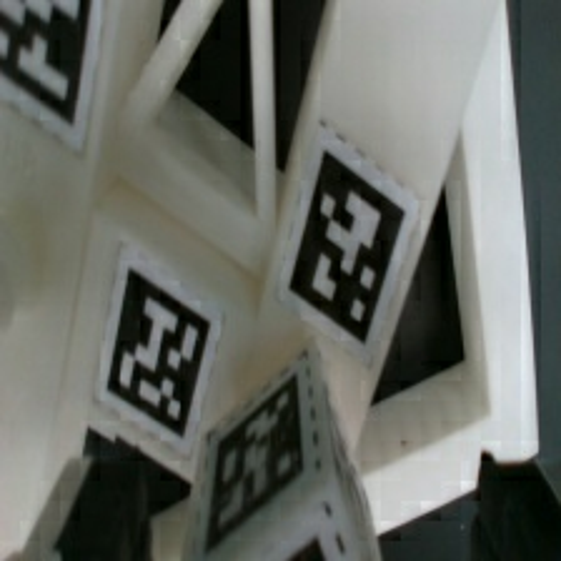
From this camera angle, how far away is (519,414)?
177mm

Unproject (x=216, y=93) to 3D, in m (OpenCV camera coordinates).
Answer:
(-0.031, -0.047, 0.180)

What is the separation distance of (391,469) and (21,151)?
159mm

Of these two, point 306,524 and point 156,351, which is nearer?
point 306,524

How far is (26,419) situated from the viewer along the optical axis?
105 mm

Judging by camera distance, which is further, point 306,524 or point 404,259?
point 404,259

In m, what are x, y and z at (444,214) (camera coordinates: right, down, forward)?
(0.077, -0.017, 0.191)

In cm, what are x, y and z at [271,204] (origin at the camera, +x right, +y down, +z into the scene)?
(-0.3, -1.0, 10.2)

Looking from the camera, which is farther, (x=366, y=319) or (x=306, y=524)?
(x=366, y=319)

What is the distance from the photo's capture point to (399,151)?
8.9cm

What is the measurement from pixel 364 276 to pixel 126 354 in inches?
2.40

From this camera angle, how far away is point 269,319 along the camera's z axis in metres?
0.10

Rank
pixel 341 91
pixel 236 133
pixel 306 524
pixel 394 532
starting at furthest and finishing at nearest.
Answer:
pixel 394 532 → pixel 236 133 → pixel 341 91 → pixel 306 524

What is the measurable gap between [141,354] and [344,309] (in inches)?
2.05

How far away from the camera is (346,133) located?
0.09m

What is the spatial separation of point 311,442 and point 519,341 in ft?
0.45

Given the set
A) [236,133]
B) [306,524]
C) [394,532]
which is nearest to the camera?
[306,524]

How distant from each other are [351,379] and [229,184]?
0.04 metres

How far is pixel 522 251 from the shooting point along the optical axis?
0.529ft

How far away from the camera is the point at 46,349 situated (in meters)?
0.10

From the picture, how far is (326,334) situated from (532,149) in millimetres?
142

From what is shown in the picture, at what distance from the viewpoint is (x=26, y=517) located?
11.1 centimetres

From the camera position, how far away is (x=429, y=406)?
19.5 cm
